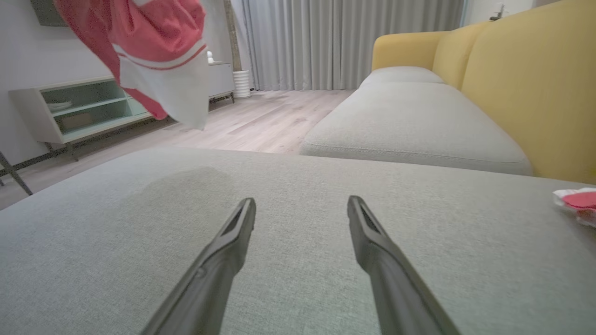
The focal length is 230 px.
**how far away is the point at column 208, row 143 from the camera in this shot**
175.1 centimeters.

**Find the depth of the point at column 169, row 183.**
37.0 centimeters.

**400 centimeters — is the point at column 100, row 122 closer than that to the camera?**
Yes.

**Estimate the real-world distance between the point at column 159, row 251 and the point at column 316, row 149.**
45.8 centimeters.

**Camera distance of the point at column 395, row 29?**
300.6 centimeters.

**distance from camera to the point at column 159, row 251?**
24.0 centimeters.

